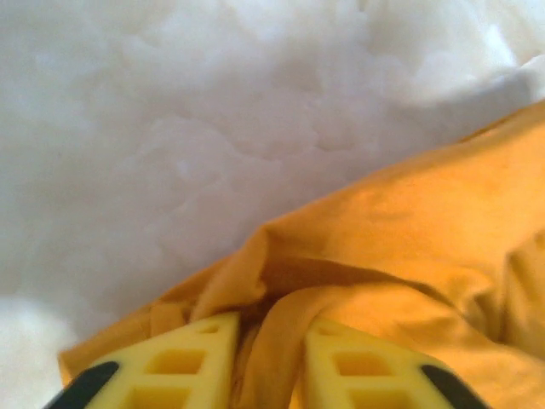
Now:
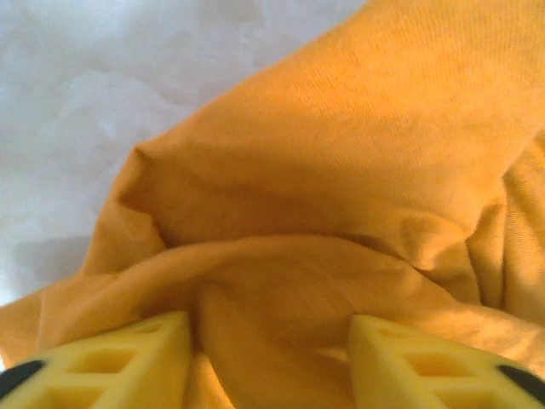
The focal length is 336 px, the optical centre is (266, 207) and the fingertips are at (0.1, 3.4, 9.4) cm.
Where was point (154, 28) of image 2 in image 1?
[234, 87]
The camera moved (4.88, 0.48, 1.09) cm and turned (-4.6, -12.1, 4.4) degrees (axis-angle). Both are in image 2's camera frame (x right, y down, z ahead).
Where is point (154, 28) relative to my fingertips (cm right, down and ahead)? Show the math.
Match in image 1: (234, 87)
Lens distortion: small
With the camera's turn undone = (234, 87) rotated by (4.6, 12.1, -4.4) degrees = (295, 56)
Shift in x = 295 - 154 = 141 px
Pixels from centre = 295 - 266 = 29 px
Depth = (focal length * move right - pixels from centre * move ahead) / shift = (336 * 4.88 - 29 * 1.09) / 141 = (1639.68 - 31.61) / 141 = 1608.07 / 141 = 11.4 cm
Right of the camera = (x - centre x) * depth / focal length = (154 - 266) * 11.4 / 336 = -3.8 cm
Down from the camera = (y - centre y) * depth / focal length = (28 - 207) * 11.4 / 336 = -6.1 cm
From the fingertips = (right, down, depth) - fingertips = (-3.8, -6.1, 11.4) - (0.1, 3.4, 9.4) = (-3.9, -9.5, 2.0) cm
If I closed now, would that point be between the fingertips? no
